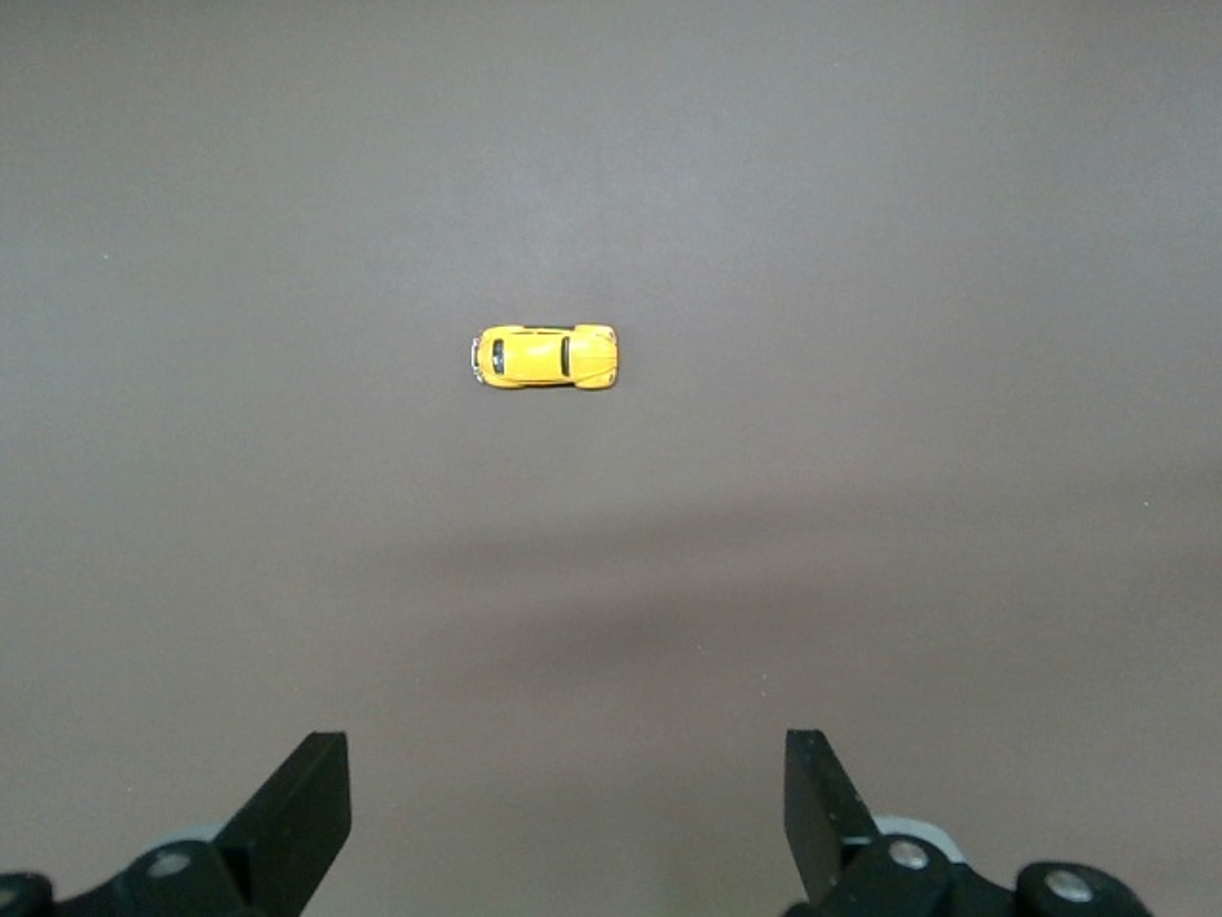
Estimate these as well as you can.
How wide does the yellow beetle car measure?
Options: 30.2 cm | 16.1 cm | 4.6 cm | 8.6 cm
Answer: 4.6 cm
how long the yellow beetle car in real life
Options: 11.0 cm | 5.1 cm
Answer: 11.0 cm
